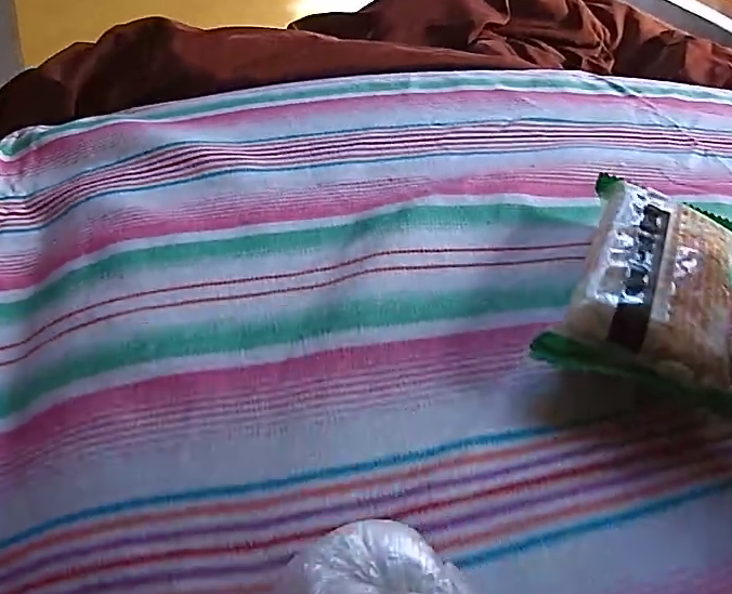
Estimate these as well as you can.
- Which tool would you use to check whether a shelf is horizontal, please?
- A spirit level
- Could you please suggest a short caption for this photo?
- Food packet on striped cloth
- Which is nearer in depth, pixel x=493, y=278 or the striped bedsheet seen at x=173, y=366?
- the striped bedsheet seen at x=173, y=366
- I want the one farther from the camera, the green-edged cracker pack seen at x=657, y=281 or the brown blanket seen at x=282, y=53.
- the brown blanket
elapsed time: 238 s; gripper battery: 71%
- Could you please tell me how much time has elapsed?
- The elapsed time is 238 seconds.
- What is the Euclidean distance between the green-edged cracker pack seen at x=657, y=281 and the brown blanket seen at x=282, y=53?
- about 0.256 m
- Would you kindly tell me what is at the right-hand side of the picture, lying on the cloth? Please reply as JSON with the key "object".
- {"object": "plastic packet with green ends"}
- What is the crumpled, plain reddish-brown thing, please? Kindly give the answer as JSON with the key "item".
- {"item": "brown fabric"}
